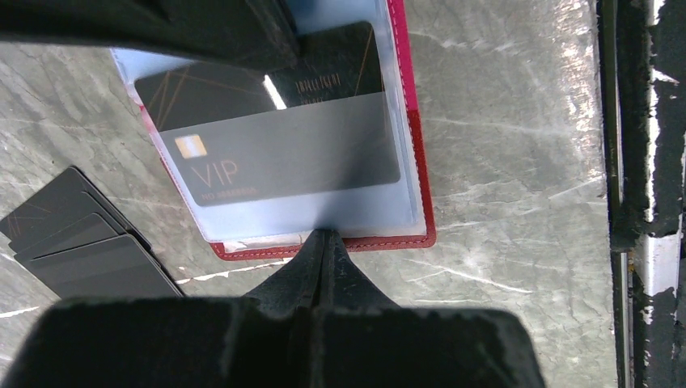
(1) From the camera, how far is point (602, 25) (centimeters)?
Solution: Roughly 9.7 centimeters
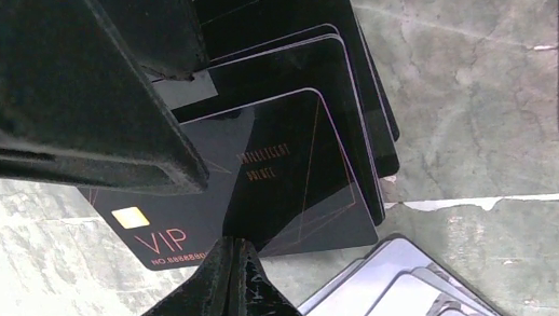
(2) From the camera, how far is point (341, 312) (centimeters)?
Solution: Roughly 14.8 centimeters
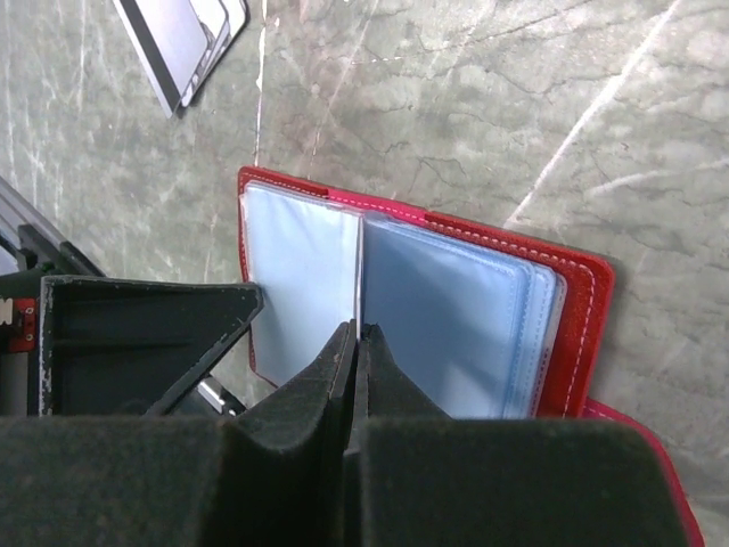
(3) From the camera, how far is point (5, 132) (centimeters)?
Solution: Roughly 47.2 centimeters
